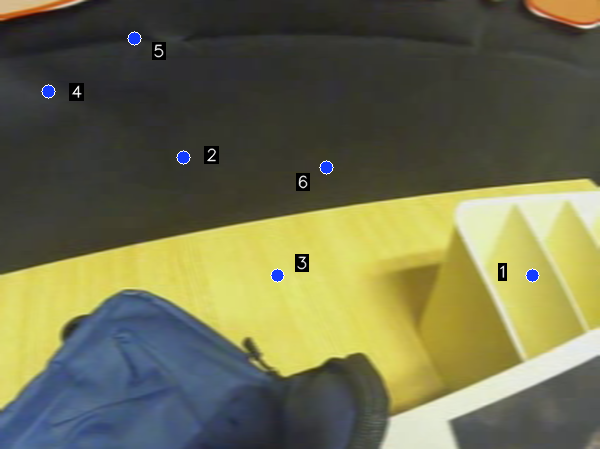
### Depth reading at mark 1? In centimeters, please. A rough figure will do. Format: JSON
{"answer_cm": 43}

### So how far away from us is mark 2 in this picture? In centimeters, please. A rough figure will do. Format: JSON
{"answer_cm": 53}

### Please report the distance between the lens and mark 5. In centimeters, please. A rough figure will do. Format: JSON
{"answer_cm": 39}

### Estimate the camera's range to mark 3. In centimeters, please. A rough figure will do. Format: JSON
{"answer_cm": 59}

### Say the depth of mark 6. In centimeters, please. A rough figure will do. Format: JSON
{"answer_cm": 62}

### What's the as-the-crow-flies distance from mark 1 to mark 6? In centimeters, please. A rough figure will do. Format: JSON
{"answer_cm": 31}

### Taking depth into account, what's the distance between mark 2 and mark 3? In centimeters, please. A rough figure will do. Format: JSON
{"answer_cm": 21}

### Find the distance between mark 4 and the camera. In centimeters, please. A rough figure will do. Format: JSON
{"answer_cm": 40}

